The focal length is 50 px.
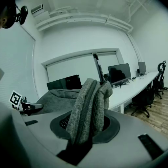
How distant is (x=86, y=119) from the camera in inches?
2.52

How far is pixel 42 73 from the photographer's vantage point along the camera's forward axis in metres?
0.967

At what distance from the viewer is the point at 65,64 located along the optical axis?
1158 millimetres

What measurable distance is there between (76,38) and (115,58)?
1.257m

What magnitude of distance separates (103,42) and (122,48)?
0.678 meters

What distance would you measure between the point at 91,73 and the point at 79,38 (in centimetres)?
98.2

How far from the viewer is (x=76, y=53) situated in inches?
42.56

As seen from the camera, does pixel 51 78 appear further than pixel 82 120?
Yes

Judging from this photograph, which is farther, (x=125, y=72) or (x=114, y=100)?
(x=125, y=72)

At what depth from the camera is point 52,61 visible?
106.7 cm

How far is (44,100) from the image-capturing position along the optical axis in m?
0.265

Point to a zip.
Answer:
(88,101)

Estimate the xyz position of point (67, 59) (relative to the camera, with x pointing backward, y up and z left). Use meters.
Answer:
(-1.160, 0.629, 0.408)

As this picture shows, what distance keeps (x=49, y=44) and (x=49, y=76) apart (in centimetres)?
87.1

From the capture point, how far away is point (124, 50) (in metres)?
1.118

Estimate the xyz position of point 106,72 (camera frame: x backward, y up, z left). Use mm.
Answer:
(-1278, 333, -621)

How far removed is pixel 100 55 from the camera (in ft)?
4.143

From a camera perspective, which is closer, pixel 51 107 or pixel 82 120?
pixel 82 120
